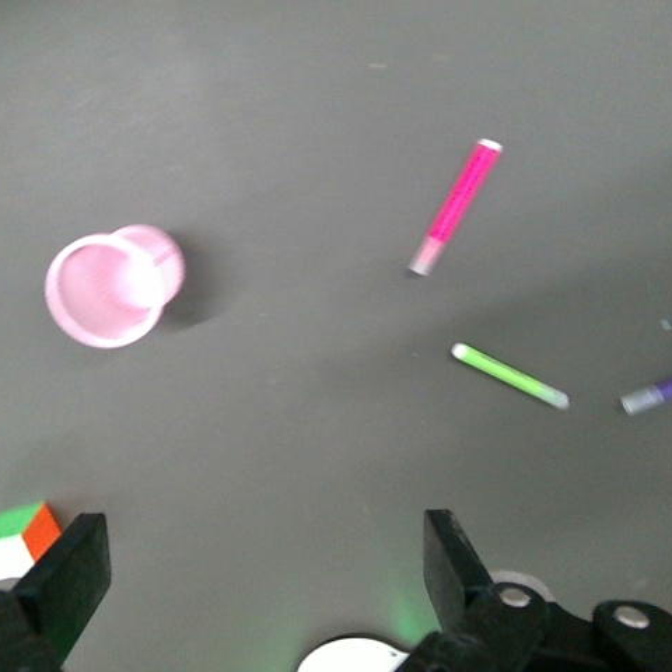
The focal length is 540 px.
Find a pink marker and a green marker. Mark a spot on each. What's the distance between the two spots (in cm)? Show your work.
Pink marker: at (486, 153), depth ~ 48.9 cm
Green marker: at (461, 350), depth ~ 53.9 cm
Gap across the image ~ 18.0 cm
Depth gap = 53.9 - 48.9 = 5.0 cm
Straight-line distance = sqrt(gap across the image**2 + depth gap**2) = sqrt(18.0**2 + 5.0**2) = 18.7 cm
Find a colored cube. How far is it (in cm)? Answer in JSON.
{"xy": [16, 538], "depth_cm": 54.9}
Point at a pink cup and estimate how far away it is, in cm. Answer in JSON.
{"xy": [112, 283], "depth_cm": 52.0}
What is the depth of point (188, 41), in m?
0.46
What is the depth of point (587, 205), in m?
0.51
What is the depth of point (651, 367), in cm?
55.5
